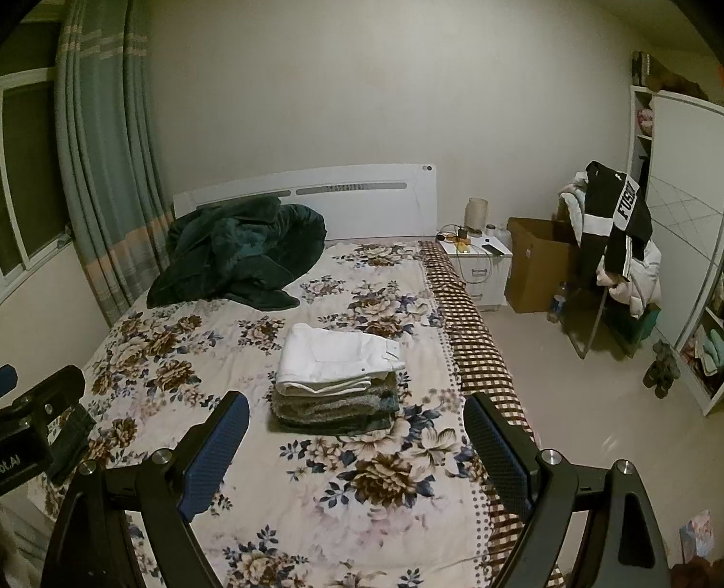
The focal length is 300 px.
What's the depth of the point at (428,546) in this frame?
A: 1.6 ft
B: 0.6 ft
C: 2.5 ft
D: 1.0 ft
-> A
I need to know which of the point at (278,280) and the point at (363,206) is farther from the camera.
A: the point at (278,280)
B: the point at (363,206)
-> B
Quick one: the point at (197,129) nearer the lens than the point at (444,340)?
A: No
B: Yes
-> A
